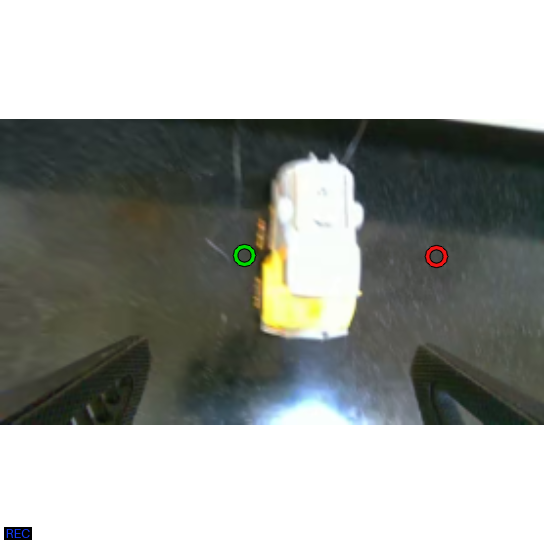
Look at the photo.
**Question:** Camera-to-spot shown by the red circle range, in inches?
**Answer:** 9.0in

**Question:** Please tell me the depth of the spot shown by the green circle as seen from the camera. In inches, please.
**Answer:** 8.3in

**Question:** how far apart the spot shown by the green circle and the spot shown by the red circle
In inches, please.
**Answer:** 6.3in

